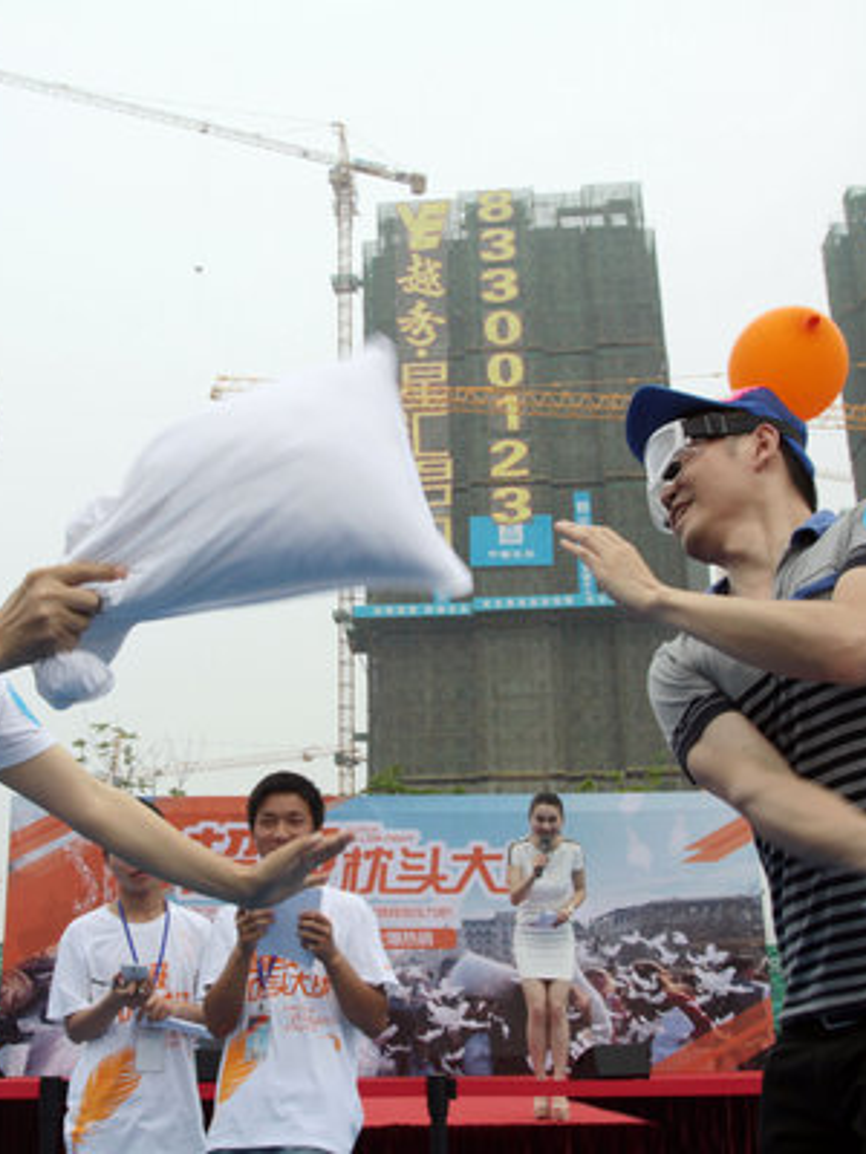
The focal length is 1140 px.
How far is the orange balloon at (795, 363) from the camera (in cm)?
254.5
